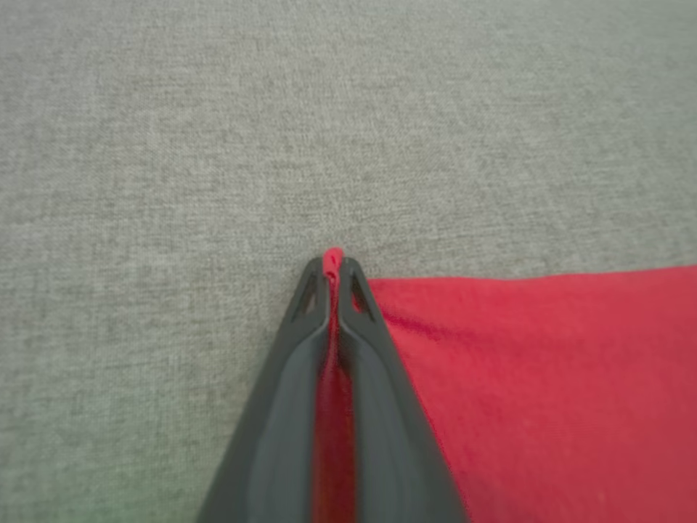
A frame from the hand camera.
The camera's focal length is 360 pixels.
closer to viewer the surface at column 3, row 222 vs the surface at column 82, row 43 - the surface at column 3, row 222
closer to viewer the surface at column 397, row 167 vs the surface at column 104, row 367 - the surface at column 104, row 367
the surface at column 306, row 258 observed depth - 9.1 cm
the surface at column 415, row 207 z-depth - 10.3 cm
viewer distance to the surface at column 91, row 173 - 8.8 cm
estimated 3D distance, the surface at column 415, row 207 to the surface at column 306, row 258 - 3.6 cm
